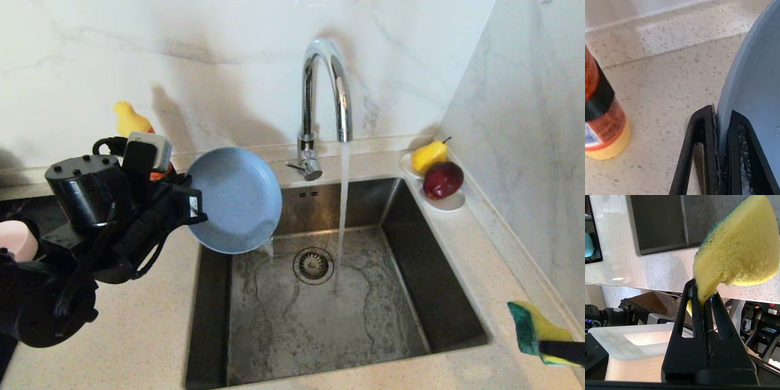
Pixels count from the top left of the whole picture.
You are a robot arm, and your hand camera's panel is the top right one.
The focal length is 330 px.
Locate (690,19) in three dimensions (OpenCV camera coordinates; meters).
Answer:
(0.008, -0.082, 0.356)

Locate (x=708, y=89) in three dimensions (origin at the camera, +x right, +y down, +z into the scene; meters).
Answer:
(0.027, -0.008, 0.344)

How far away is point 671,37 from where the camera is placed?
1.211 ft

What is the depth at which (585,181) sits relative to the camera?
0.978 feet

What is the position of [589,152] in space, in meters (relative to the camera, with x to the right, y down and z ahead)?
(-0.084, 0.050, 0.292)

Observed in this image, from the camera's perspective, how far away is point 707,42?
382 millimetres

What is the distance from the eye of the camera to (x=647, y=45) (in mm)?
372

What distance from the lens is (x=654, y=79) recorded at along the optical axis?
1.192ft

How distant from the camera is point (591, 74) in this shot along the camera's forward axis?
9.48 inches

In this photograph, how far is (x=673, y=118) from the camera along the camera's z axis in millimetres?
327

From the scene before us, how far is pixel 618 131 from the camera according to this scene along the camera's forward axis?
28.9 centimetres

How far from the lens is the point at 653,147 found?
1.015 ft
